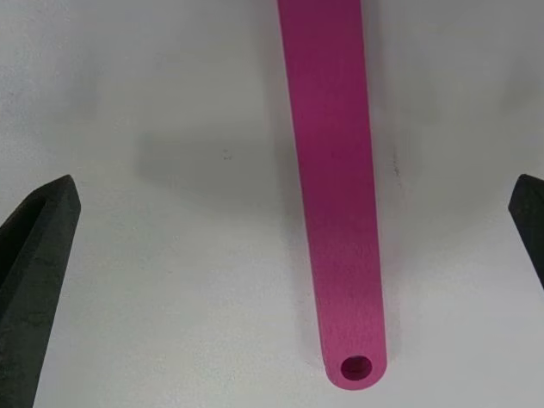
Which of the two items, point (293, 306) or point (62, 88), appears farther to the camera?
point (293, 306)

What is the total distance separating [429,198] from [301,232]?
0.035m

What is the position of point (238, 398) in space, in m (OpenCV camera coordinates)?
(-0.010, 0.060, 0.170)

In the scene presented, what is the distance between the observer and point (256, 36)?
130 millimetres

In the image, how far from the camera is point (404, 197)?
0.481ft

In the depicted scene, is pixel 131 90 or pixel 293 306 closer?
pixel 131 90

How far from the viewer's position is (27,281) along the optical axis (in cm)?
9.0

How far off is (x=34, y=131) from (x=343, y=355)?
0.102m

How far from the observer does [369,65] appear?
0.437 ft

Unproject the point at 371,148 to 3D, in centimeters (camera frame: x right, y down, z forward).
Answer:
(2.5, -1.4, 14.1)

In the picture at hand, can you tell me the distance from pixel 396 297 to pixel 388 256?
1.3 centimetres

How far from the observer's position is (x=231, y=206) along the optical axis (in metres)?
0.146

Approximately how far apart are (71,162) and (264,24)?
59mm

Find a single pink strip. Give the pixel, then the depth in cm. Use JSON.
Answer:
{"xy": [330, 145], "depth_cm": 13.4}

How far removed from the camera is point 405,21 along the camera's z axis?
13.0 centimetres

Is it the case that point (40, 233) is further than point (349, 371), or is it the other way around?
point (349, 371)

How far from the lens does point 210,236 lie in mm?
149

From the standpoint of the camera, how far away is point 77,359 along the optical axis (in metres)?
0.162
